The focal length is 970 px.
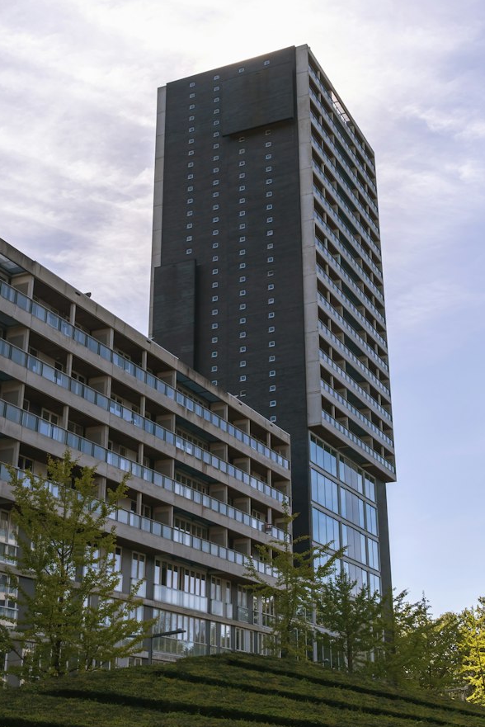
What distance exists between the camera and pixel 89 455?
45.2 metres

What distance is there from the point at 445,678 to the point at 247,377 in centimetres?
3333

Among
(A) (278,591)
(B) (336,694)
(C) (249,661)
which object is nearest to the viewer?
(B) (336,694)

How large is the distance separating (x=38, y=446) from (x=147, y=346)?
1315 centimetres

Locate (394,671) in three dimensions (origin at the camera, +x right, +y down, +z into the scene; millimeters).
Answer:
(6640, 13436, 42018)

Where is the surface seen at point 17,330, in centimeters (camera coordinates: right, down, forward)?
(-993, -145, 4284)

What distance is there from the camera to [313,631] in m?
47.3

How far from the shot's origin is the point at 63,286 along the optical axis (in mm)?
46438

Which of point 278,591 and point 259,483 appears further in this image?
point 259,483

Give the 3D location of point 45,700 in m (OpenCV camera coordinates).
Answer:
(-3.89, 6.66, 19.07)

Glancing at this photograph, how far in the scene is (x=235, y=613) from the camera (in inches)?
2290

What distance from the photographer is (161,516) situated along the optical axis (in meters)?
52.5

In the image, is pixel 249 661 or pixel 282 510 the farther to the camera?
pixel 282 510

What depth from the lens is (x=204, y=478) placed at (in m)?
58.6

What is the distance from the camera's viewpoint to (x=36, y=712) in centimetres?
1712

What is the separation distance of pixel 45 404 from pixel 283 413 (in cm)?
3269

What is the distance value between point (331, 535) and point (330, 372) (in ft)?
42.4

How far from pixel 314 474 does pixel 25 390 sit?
117 feet

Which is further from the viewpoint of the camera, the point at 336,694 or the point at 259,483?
the point at 259,483

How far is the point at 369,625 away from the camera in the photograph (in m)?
42.9

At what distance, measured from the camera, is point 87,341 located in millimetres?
47456

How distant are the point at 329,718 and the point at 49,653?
33.4 ft

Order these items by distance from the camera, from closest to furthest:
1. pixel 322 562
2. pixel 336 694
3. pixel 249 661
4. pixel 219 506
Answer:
pixel 336 694
pixel 249 661
pixel 219 506
pixel 322 562
